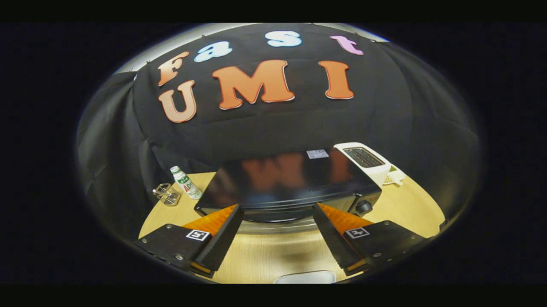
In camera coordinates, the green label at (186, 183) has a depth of 0.478 metres.
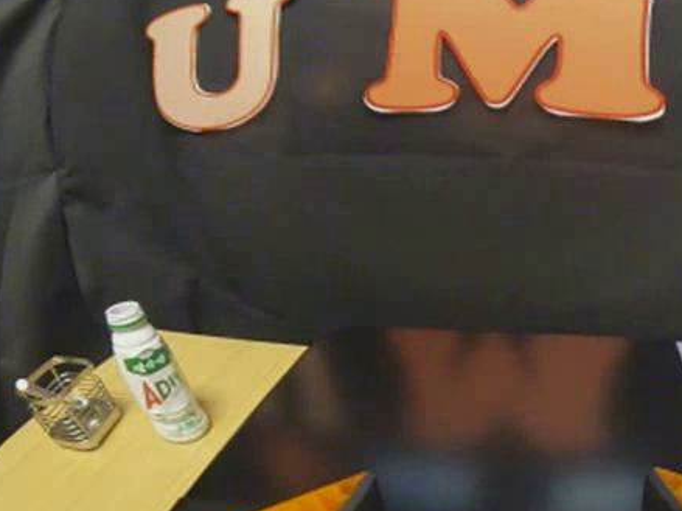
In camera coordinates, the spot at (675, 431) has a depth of 0.209 metres.
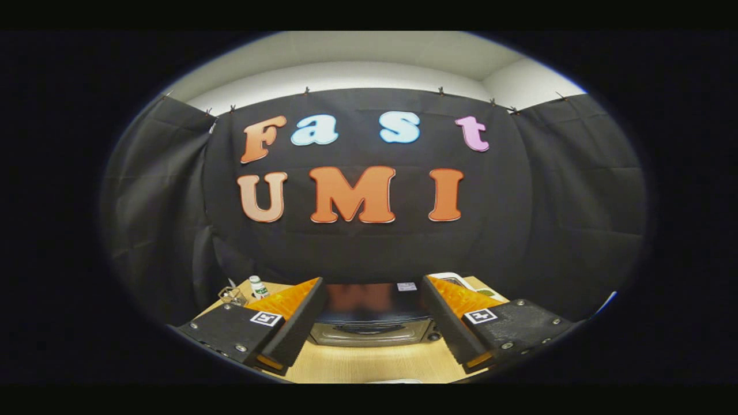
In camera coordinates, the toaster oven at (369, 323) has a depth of 0.393 metres.
